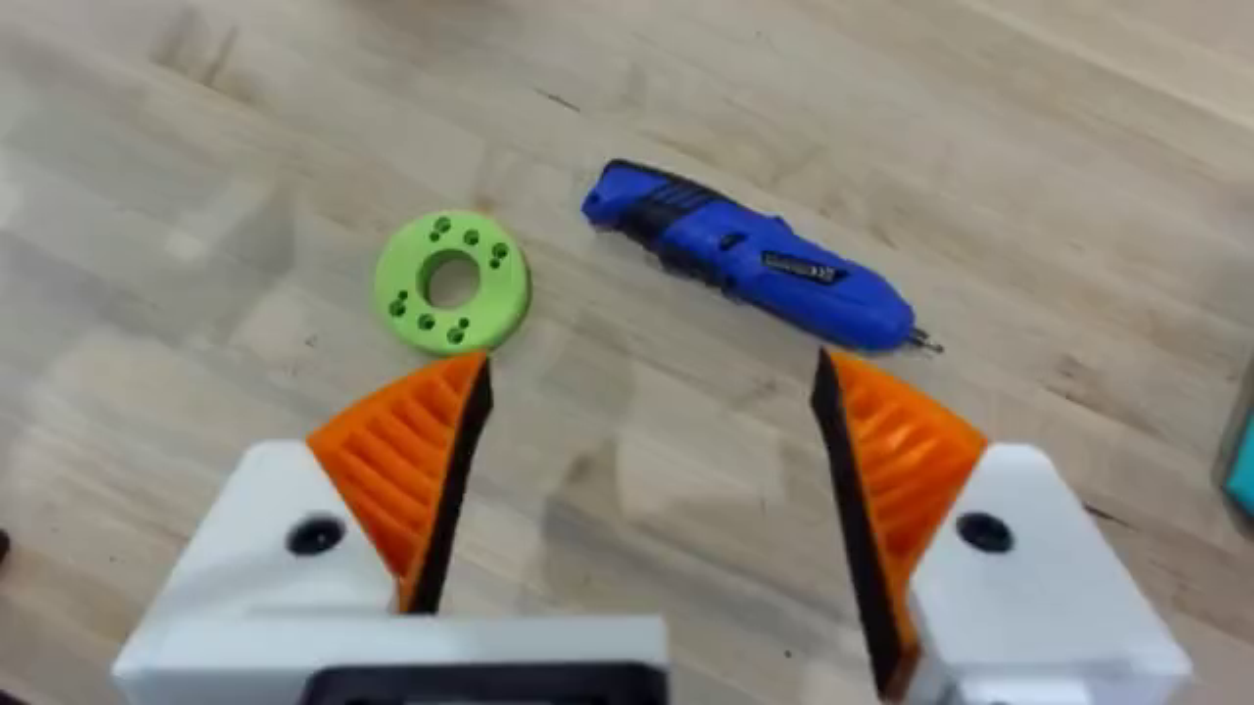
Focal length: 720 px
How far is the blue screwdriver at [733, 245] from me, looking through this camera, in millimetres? 397
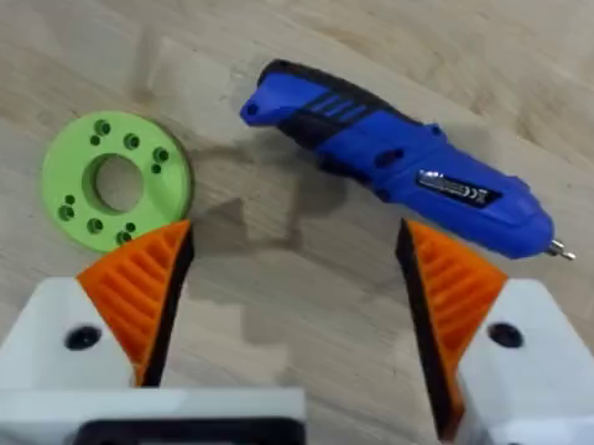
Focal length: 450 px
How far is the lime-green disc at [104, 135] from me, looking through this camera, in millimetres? 267
